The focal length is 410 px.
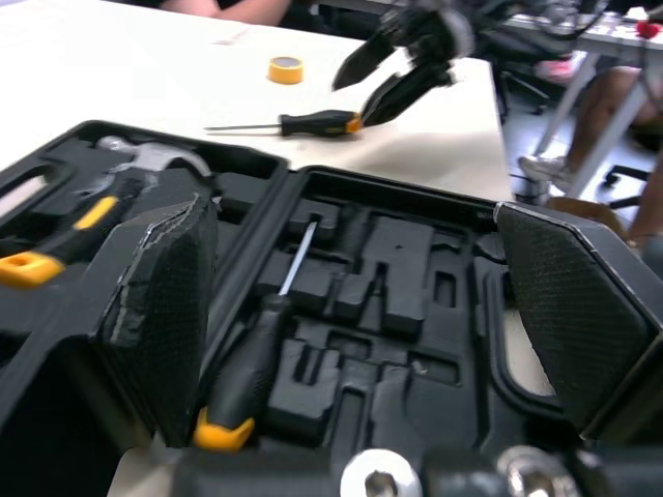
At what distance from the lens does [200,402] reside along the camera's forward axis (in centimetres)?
18.3

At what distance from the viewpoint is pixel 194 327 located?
78 millimetres

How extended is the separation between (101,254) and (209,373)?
14.1 cm

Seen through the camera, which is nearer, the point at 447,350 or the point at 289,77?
the point at 447,350

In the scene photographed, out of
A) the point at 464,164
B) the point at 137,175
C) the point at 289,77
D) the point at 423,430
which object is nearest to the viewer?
the point at 423,430

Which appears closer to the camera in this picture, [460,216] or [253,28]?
[460,216]

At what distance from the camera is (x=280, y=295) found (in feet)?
0.734

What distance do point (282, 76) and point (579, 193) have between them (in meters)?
1.308

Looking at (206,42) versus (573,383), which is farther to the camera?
(206,42)

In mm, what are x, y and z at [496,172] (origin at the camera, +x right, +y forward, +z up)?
(163, 401, 75)

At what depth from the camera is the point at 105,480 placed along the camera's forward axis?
0.209 feet

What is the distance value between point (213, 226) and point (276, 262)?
154 millimetres

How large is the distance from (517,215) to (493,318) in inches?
5.87

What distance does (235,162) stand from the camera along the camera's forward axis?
12.63 inches

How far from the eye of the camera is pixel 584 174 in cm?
138.1

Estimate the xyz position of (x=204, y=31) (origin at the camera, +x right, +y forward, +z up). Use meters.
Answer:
(-0.208, 0.659, 0.354)

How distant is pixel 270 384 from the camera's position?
18.9 centimetres

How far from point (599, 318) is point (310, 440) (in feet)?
0.487

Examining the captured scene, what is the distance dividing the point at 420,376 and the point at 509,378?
0.043 metres

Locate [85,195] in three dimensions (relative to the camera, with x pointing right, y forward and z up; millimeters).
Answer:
(-164, 270, 35)

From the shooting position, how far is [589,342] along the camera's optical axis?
6.6cm

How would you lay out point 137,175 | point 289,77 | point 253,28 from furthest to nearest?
1. point 253,28
2. point 289,77
3. point 137,175

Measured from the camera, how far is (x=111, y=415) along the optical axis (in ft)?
0.200
